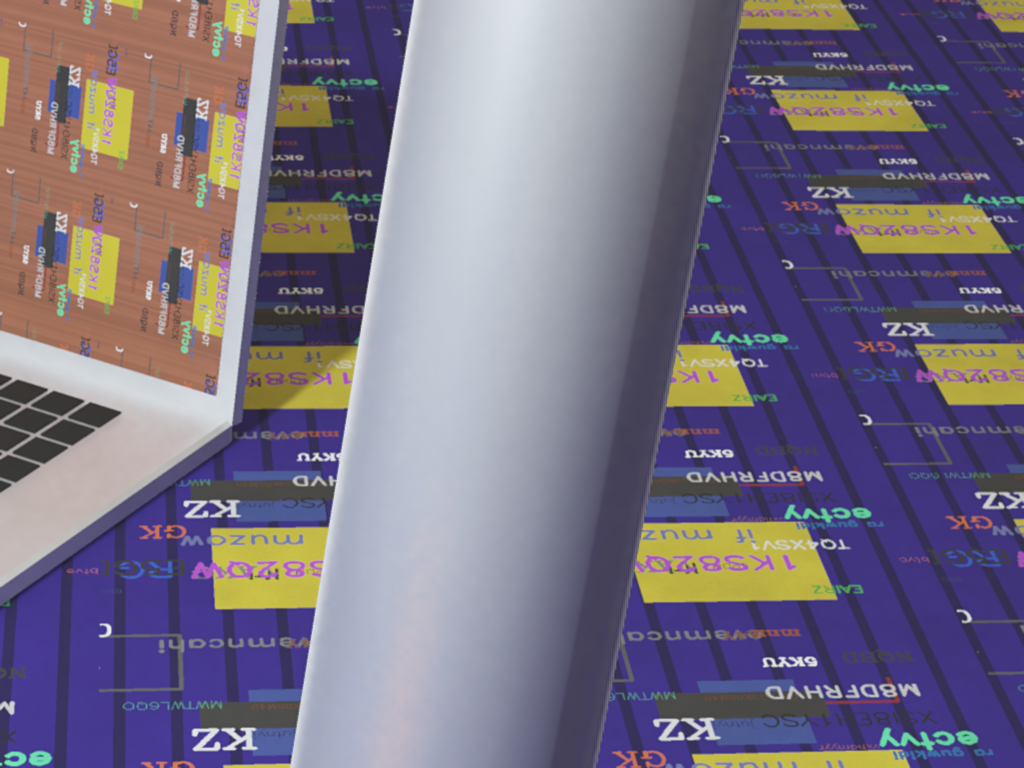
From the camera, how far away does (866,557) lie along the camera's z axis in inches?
44.81

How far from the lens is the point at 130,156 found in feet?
3.877

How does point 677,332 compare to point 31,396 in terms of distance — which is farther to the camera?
point 31,396

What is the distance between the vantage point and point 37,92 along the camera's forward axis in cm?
119.6

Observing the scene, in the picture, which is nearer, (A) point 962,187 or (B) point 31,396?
(B) point 31,396

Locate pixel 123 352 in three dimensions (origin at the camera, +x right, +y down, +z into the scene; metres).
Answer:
(-0.166, -0.013, 1.205)

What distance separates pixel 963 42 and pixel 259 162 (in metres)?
0.680

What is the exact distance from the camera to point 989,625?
109.6cm

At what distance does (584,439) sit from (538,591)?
0.112 ft

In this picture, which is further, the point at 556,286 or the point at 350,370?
the point at 350,370

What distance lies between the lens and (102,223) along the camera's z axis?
1.196 m

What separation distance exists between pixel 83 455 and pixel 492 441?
1.967ft

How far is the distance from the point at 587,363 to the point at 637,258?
24 mm

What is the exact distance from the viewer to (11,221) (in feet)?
3.994

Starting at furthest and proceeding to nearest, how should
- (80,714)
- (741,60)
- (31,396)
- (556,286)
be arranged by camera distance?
(741,60) → (31,396) → (80,714) → (556,286)

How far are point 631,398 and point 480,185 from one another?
2.23 inches

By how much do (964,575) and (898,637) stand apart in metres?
0.060

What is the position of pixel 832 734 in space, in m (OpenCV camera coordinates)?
(0.116, 0.127, 1.021)

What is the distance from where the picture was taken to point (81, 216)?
120.0 centimetres

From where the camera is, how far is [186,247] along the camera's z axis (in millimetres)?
1179

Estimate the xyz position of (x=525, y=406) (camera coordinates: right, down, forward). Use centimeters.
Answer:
(0.3, 0.5, 57.7)

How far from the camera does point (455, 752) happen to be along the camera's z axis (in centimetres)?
59.8

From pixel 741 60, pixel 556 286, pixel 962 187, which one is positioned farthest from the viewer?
pixel 741 60
